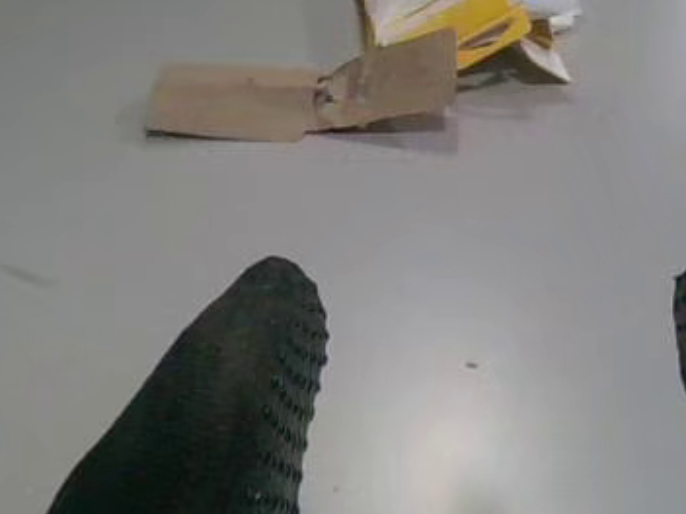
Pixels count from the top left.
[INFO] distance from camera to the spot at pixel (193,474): 6.6 cm
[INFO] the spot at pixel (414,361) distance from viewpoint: 25.9 cm
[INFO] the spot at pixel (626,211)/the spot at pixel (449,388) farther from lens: the spot at pixel (626,211)
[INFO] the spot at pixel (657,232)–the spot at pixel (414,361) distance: 11.4 cm
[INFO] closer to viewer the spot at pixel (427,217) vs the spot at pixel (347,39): the spot at pixel (427,217)
